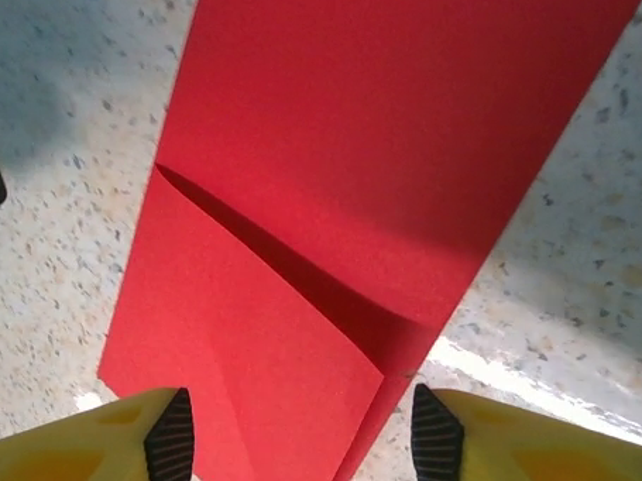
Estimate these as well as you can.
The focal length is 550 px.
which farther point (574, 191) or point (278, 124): point (278, 124)
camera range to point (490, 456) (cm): 7
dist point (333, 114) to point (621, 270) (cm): 7
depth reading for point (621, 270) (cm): 10
